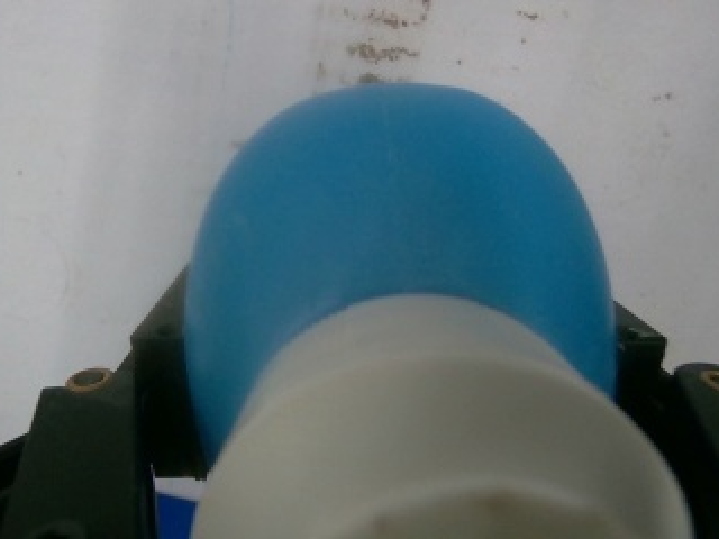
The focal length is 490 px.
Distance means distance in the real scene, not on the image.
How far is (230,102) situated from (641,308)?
20.0cm

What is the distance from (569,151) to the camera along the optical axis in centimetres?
20.8

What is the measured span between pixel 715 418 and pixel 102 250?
0.222 m

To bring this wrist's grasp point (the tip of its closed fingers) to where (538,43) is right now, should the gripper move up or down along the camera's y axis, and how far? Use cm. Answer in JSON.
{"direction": "up", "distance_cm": 9.7}

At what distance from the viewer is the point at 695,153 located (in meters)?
0.209

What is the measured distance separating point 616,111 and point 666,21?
0.119ft

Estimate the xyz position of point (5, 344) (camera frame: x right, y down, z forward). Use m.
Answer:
(-0.173, 0.037, 0.226)

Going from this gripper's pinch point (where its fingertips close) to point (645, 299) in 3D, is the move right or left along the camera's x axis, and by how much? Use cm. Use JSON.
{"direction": "right", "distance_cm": 12.4}

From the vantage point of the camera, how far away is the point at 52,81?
0.197m

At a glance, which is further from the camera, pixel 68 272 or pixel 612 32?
pixel 68 272

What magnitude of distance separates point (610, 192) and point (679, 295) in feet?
0.189

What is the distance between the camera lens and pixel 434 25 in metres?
0.195

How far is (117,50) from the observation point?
195 mm

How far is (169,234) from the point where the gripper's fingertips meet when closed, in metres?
0.134

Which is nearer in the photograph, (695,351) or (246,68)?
(246,68)

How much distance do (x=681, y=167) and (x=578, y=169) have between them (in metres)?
0.042

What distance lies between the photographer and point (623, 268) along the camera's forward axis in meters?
0.220

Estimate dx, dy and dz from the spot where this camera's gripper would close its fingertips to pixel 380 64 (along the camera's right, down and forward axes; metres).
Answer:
(0.007, -0.091, 0.084)

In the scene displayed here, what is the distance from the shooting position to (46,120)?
0.201 m

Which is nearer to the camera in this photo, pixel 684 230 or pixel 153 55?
pixel 153 55

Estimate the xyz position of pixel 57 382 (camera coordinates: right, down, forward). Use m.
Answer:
(-0.150, 0.056, 0.231)

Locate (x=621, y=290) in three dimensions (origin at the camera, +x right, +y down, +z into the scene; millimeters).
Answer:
(115, 9, 223)

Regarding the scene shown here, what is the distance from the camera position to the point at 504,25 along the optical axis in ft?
0.642

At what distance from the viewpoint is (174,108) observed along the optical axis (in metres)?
0.201

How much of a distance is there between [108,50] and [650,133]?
0.740 feet
